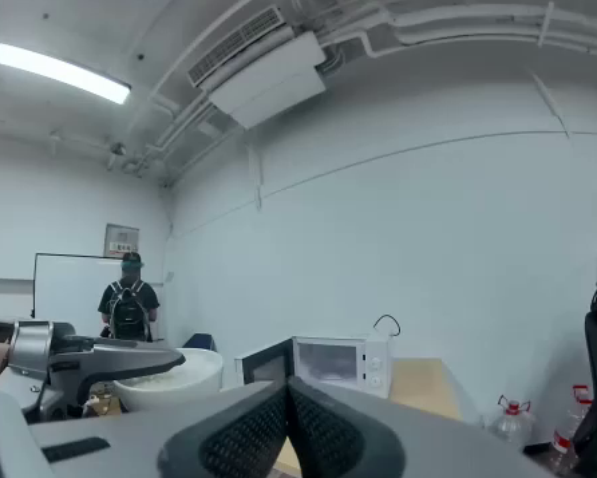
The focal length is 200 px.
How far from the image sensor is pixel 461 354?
840mm

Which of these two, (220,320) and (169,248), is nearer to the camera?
(220,320)

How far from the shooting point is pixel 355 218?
4.416 ft

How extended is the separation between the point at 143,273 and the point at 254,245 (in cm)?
167.5

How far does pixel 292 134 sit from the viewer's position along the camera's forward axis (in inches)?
71.25

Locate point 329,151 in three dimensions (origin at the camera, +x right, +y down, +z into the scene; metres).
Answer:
(0.246, -0.689, 1.571)

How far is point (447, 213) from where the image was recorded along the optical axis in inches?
42.19

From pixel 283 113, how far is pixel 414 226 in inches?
65.41

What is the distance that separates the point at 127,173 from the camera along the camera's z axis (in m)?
2.186

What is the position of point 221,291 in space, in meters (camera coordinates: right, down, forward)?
(-0.745, 0.488, 1.817)

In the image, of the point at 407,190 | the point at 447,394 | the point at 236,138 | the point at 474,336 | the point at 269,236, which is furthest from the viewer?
the point at 236,138

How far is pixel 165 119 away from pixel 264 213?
161.8 cm

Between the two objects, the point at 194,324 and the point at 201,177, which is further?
the point at 201,177

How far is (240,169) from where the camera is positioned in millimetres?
2055

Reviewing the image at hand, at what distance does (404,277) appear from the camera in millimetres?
1111

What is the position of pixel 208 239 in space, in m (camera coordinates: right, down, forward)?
(-0.972, -0.021, 2.079)

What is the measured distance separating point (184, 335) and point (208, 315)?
1.874 feet

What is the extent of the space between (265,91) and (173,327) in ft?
8.954

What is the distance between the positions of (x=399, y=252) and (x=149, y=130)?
9.171 feet

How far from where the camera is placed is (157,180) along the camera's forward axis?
2.538 metres

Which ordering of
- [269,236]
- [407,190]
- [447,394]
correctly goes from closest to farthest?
[447,394] → [407,190] → [269,236]

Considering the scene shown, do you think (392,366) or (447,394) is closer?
(447,394)

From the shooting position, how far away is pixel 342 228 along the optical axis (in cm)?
137.9
